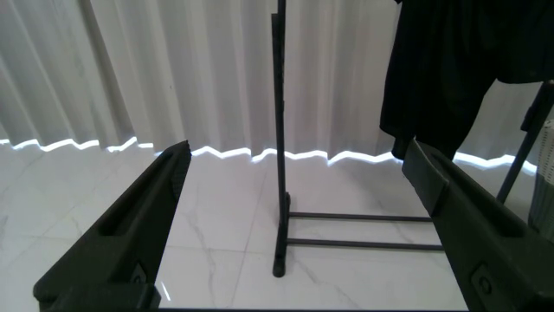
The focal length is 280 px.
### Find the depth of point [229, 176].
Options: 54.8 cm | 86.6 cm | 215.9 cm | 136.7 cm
136.7 cm

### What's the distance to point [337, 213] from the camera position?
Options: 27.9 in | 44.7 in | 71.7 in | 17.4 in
44.7 in

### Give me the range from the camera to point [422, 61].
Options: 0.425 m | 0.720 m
0.720 m

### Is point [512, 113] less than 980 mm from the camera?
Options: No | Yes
No

